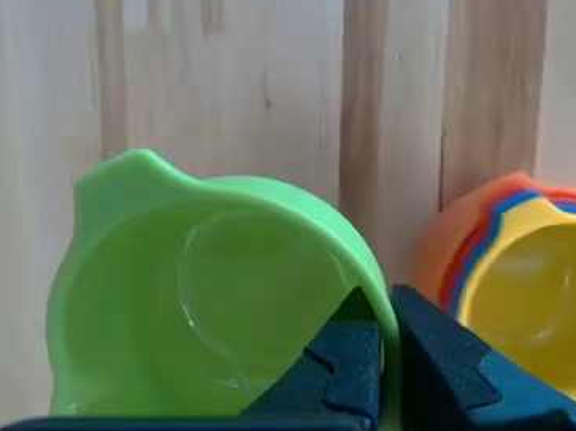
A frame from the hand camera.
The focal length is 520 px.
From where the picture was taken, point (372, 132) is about 220mm away.
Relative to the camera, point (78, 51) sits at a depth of 214mm.
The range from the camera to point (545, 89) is 217mm.
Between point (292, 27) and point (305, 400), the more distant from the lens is point (292, 27).
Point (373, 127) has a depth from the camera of 219mm.
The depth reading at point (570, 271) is 191mm.
